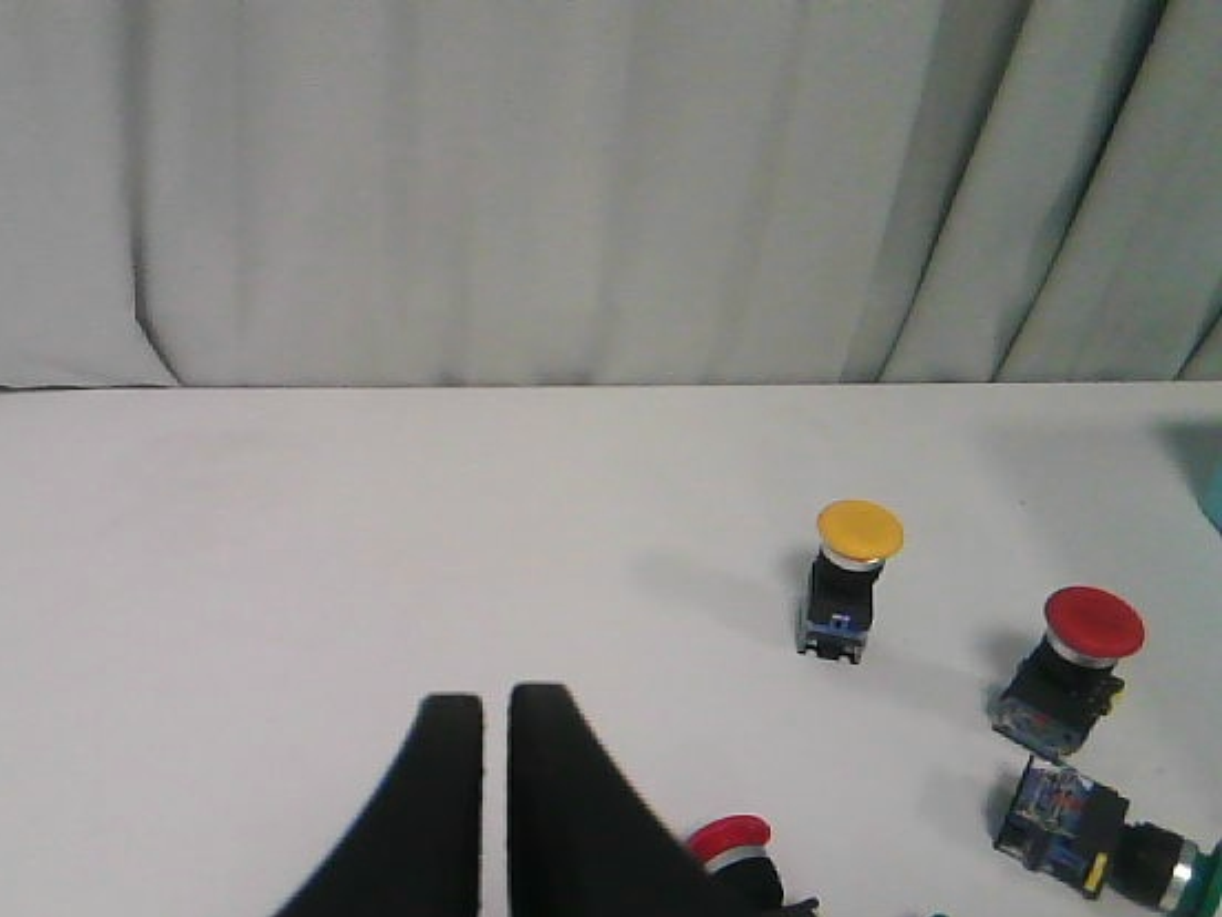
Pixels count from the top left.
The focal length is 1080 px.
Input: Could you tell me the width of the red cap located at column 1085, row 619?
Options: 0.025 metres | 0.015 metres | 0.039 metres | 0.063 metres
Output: 0.039 metres
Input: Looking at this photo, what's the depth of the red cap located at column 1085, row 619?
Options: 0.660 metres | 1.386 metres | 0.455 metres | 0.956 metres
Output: 0.455 metres
